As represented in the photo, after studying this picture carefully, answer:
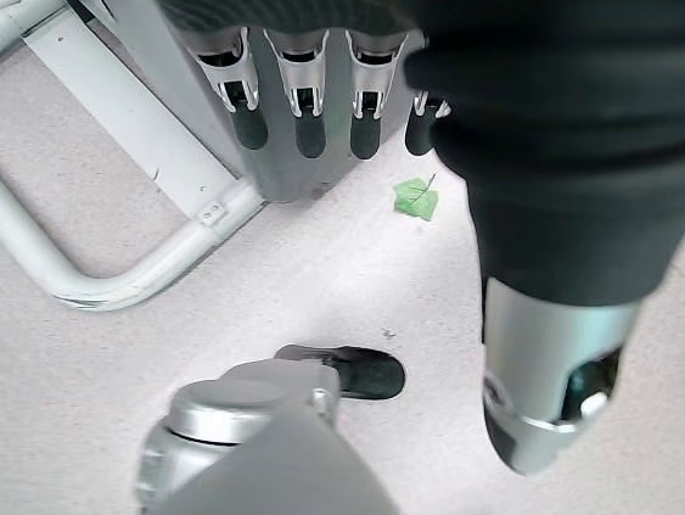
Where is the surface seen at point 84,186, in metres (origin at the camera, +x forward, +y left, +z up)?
(0.637, 0.413, 0.113)

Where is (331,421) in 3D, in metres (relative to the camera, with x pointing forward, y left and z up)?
(0.228, 0.006, -0.100)

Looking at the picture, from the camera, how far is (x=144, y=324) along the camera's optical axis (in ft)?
1.929

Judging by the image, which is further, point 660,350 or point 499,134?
point 660,350

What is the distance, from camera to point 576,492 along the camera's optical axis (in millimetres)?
511

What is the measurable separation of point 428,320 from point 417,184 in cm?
22.7

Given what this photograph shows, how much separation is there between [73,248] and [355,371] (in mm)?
478

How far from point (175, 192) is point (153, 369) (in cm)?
27.6

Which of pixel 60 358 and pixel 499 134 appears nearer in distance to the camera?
pixel 499 134

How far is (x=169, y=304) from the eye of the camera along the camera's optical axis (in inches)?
23.41

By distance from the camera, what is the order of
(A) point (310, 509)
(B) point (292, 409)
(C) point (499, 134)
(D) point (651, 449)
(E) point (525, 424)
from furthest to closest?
1. (D) point (651, 449)
2. (B) point (292, 409)
3. (A) point (310, 509)
4. (E) point (525, 424)
5. (C) point (499, 134)

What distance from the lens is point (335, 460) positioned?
153mm

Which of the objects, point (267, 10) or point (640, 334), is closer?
point (267, 10)

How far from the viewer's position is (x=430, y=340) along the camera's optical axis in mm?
572

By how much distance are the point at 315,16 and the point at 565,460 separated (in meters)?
0.644

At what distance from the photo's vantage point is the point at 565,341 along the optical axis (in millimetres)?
66

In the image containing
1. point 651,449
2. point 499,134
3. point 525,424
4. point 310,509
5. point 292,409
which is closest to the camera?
point 499,134

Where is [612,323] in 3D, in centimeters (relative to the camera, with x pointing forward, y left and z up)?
(6.3, -4.6, -1.1)

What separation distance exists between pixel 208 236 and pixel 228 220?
0.121 ft

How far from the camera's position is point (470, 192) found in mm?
68

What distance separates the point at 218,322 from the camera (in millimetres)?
587

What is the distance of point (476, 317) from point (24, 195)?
0.741 m

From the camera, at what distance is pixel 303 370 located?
0.830 ft
